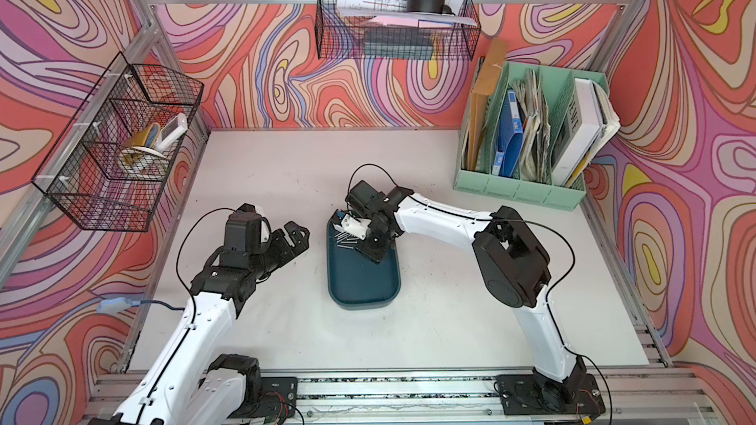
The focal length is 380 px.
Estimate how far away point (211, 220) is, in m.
0.741
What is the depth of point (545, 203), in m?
1.025
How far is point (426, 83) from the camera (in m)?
1.145
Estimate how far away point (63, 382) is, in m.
0.690
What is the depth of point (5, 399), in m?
0.579
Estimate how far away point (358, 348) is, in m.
0.827
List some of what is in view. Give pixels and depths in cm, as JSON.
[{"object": "white book", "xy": [593, 118], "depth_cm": 88.4}, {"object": "aluminium base rail", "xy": [379, 411], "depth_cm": 73.9}, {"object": "black tape roll", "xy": [428, 2], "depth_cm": 83.4}, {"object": "stack of magazines", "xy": [536, 148], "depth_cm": 94.4}, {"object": "brown folder", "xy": [490, 73], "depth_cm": 87.9}, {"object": "green file organizer", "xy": [514, 133], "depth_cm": 91.9}]
